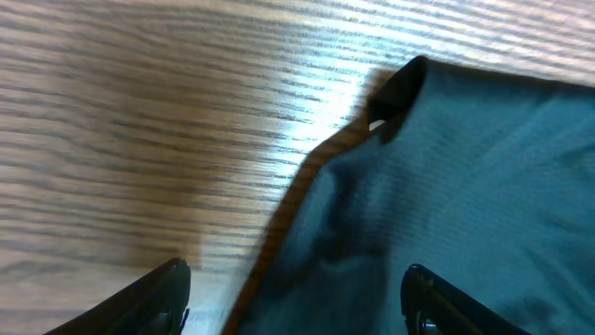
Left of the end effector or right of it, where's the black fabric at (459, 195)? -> Right, no doubt.
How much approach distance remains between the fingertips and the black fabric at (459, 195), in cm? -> Around 2.7 cm forward.
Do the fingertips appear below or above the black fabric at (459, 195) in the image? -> In the image, the fingertips are below the black fabric at (459, 195).
